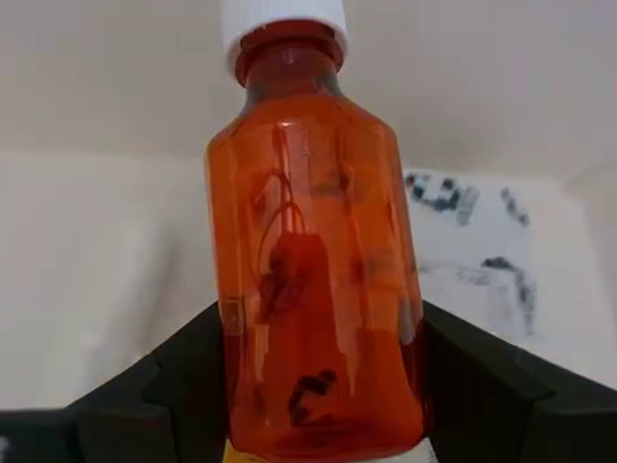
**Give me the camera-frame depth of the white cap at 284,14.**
Its depth is about 8.8 cm.

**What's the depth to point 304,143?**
Roughly 8.0 cm from the viewpoint.

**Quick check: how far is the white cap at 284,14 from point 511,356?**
Best guess: 7.7 cm.

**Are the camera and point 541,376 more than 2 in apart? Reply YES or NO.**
YES

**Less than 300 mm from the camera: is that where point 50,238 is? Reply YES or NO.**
YES

